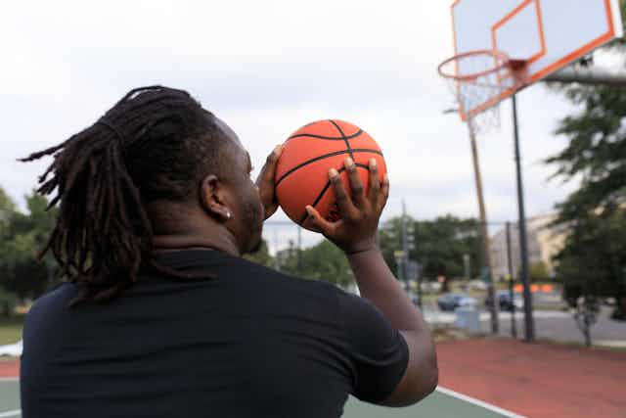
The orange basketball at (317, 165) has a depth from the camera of 1.73 meters.
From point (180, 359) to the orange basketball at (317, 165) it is 0.68 meters.
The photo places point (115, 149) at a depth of 1.24 meters.
